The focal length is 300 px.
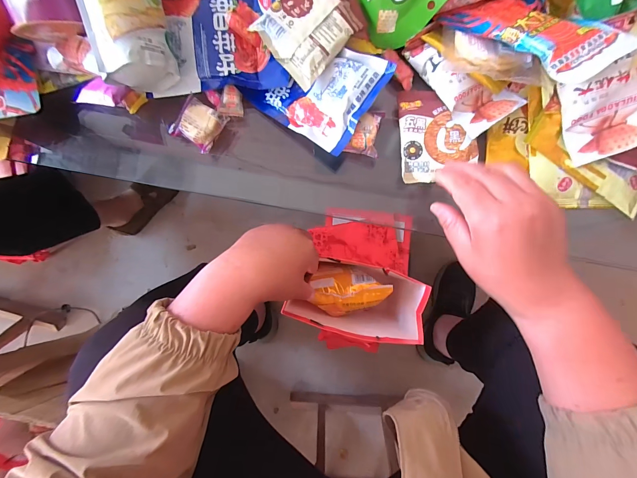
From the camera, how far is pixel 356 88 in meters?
0.320

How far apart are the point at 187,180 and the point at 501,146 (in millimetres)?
733

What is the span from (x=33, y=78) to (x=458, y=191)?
481mm

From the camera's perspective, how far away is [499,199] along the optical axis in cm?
24.4

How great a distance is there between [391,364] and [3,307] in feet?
3.633

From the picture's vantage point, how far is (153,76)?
307mm

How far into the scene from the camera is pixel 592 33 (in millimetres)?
275

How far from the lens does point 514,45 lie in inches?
11.50

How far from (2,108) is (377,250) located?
60.3 cm

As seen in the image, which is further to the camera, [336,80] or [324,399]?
[324,399]

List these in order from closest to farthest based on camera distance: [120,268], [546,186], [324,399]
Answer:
[546,186] < [324,399] < [120,268]

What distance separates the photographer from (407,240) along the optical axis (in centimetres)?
65.8

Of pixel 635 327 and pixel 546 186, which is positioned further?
pixel 635 327

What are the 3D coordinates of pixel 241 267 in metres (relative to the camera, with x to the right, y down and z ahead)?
(-0.070, 0.026, 0.271)

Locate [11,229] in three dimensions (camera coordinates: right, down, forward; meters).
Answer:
(-0.705, -0.022, 0.679)

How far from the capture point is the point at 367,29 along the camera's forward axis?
341 mm

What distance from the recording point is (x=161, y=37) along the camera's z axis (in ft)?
0.969

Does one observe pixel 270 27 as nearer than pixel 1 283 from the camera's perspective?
Yes

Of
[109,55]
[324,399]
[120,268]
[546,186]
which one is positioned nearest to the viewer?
[109,55]

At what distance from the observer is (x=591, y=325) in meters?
0.231

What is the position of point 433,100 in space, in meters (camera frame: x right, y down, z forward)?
(0.131, -0.157, 0.337)

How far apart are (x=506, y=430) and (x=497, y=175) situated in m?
0.307

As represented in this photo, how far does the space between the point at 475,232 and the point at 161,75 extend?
0.348m
